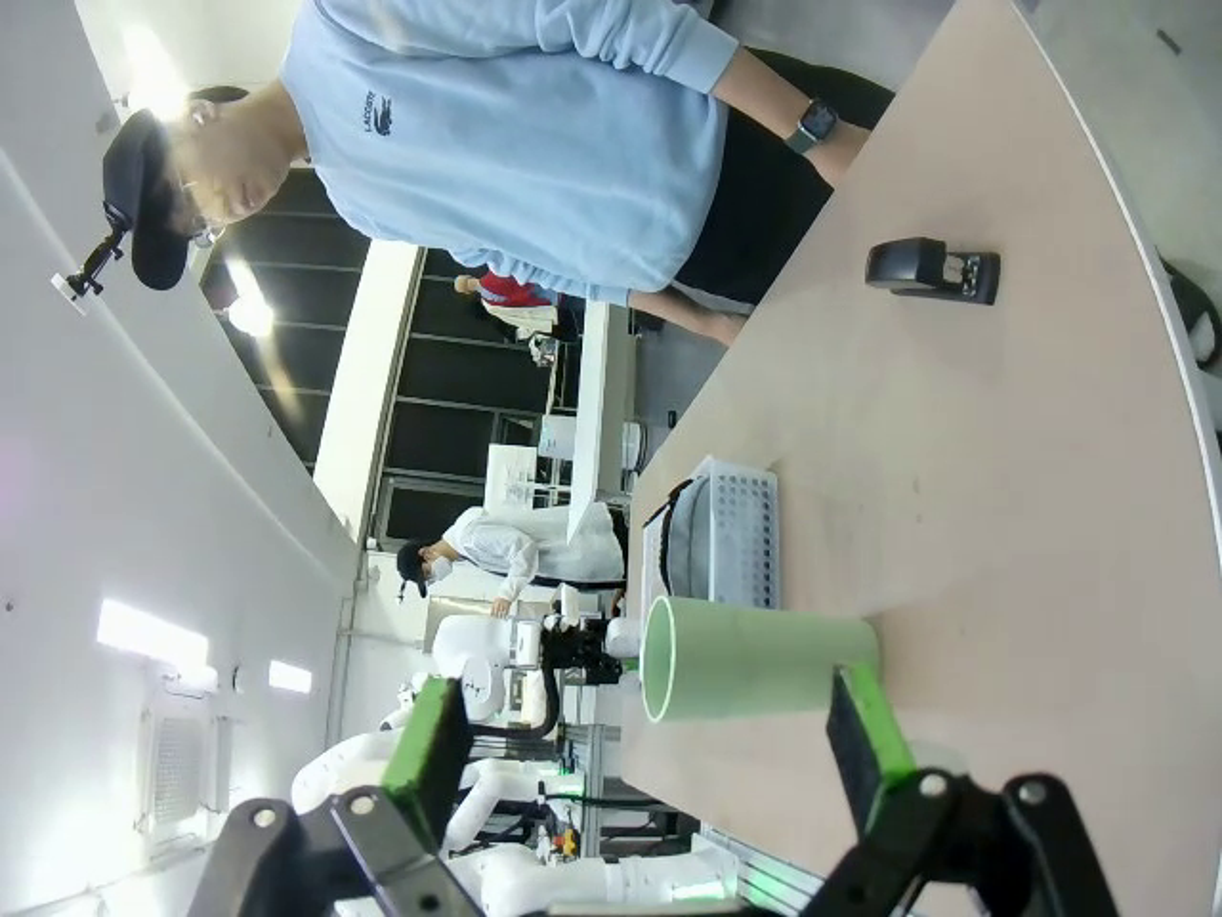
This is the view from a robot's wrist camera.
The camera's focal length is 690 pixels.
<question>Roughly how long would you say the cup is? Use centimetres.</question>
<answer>It's about 17.5 cm long.</answer>
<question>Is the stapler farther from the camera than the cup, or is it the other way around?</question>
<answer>I think the cup.</answer>
